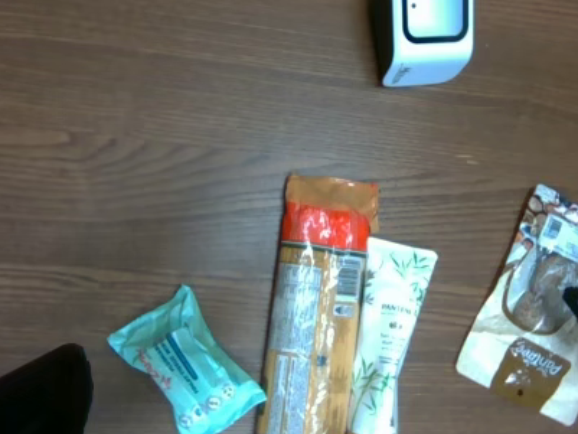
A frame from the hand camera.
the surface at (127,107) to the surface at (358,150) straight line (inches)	9.3
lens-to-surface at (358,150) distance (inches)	19.6
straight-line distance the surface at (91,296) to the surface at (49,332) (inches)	1.8
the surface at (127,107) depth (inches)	18.4
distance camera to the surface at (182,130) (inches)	18.6
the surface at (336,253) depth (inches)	18.0
